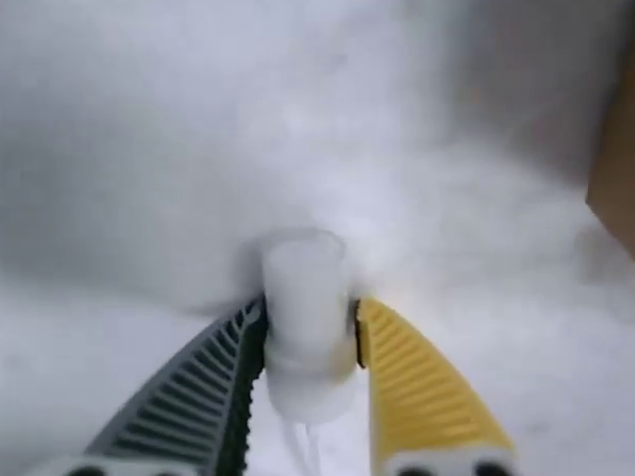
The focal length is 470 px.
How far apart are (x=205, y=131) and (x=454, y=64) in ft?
0.165

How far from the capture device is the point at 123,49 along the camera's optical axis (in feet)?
0.288

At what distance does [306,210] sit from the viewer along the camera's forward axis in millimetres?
106

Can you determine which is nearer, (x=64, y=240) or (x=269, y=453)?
(x=64, y=240)

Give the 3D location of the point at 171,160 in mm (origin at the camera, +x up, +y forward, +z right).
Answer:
(16, 99, -31)

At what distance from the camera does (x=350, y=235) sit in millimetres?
109

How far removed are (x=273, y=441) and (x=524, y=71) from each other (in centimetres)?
13.0

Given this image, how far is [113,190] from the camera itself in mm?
104

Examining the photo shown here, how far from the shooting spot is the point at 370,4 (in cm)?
8.3

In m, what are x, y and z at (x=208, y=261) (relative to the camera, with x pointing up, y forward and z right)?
(-0.006, 0.114, -0.026)

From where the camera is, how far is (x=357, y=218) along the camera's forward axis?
107mm

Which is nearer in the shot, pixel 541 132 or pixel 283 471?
pixel 541 132

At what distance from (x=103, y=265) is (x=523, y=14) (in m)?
0.104

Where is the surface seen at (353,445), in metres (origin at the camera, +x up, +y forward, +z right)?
(-0.068, 0.156, 0.012)

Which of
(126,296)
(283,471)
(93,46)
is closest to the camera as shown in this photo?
(93,46)

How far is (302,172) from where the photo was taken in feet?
0.332

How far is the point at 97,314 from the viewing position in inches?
4.83

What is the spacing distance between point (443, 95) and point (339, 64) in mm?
21

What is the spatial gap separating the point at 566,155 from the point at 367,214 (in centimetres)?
4.3

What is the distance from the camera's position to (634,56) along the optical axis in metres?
0.084

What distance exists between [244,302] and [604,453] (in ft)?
0.416

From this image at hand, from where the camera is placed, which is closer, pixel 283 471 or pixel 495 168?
pixel 495 168

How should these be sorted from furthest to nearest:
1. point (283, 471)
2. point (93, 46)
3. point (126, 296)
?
point (283, 471), point (126, 296), point (93, 46)
